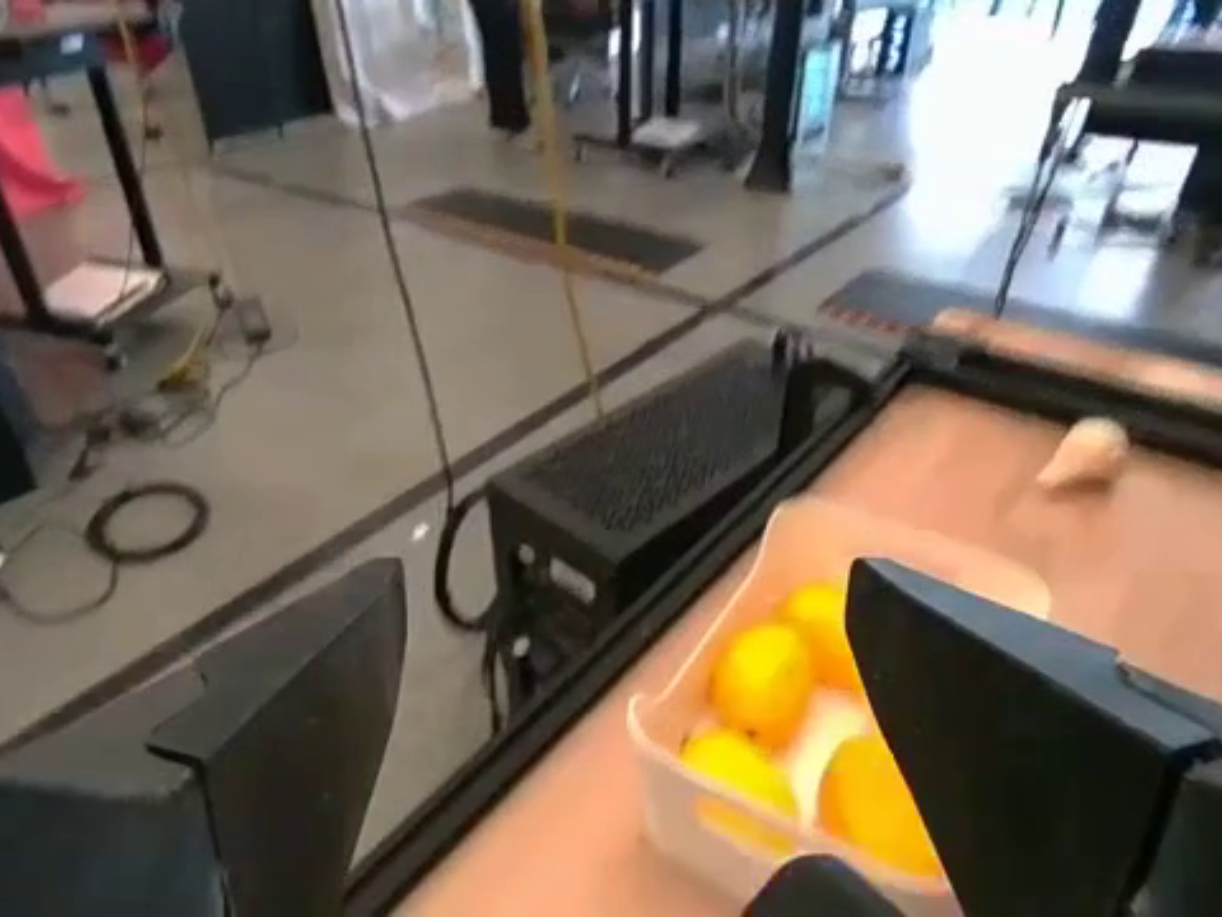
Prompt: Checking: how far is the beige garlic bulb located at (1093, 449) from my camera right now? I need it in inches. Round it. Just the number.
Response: 23

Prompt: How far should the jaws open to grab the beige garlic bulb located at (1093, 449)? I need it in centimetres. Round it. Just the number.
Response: 4

